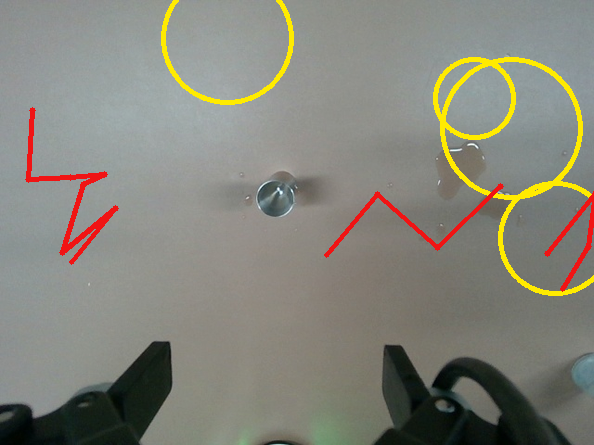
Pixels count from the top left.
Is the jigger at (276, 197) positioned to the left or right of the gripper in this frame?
Left.
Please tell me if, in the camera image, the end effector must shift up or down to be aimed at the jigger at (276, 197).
Up.
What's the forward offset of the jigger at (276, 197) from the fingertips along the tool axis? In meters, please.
Approximately 0.307 m.
